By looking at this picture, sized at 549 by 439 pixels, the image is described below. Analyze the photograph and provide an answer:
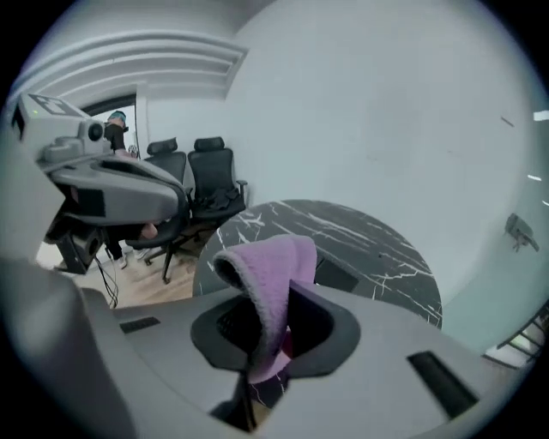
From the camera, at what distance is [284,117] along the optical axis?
0.79 meters

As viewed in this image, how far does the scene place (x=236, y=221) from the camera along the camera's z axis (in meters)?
0.50

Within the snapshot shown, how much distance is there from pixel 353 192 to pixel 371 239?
0.30 m

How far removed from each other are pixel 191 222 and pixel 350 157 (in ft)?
4.30

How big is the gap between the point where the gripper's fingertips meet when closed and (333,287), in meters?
0.14

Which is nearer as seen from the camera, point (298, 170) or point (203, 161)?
point (298, 170)

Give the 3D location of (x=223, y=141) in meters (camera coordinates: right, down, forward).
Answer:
(-0.642, -0.916, 1.362)

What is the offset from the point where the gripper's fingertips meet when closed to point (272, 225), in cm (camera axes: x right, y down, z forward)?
(-1.1, -2.7, 38.7)

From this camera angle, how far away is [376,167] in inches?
20.46

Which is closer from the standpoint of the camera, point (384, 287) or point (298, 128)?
point (384, 287)

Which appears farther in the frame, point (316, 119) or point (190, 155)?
point (190, 155)

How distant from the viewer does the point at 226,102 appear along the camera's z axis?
1.22 meters

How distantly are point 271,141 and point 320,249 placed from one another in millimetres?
929

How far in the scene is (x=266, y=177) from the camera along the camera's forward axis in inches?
44.46

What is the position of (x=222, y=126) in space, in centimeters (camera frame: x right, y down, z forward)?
(-67.7, -114.4, 135.1)

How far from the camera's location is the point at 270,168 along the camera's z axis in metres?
1.06

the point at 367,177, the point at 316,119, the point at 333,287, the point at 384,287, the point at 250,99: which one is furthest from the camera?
the point at 250,99

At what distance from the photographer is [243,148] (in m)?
1.26

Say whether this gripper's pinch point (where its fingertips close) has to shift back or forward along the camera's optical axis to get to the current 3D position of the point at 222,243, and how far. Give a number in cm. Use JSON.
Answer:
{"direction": "forward", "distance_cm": 28.6}

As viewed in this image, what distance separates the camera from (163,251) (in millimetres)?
1011

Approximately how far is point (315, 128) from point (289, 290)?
0.86 metres

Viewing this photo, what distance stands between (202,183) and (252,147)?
26.95 inches

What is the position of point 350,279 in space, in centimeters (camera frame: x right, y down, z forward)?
(12.3, 10.2, 19.0)

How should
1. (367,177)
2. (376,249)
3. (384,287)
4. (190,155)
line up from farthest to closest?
(190,155)
(367,177)
(376,249)
(384,287)

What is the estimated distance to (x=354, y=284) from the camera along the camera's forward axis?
0.599 ft

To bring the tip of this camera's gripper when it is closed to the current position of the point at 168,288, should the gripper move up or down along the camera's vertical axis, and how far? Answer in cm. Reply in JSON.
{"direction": "down", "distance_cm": 54.4}

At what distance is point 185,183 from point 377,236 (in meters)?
1.71
